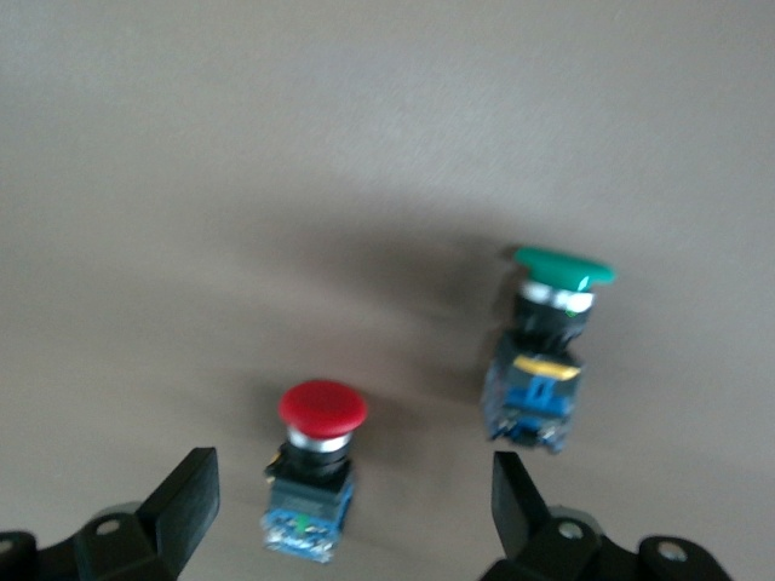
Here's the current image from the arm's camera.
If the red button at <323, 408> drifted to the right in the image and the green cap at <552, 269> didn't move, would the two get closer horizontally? Yes
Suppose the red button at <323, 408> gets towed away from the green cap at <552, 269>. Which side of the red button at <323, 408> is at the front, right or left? Left
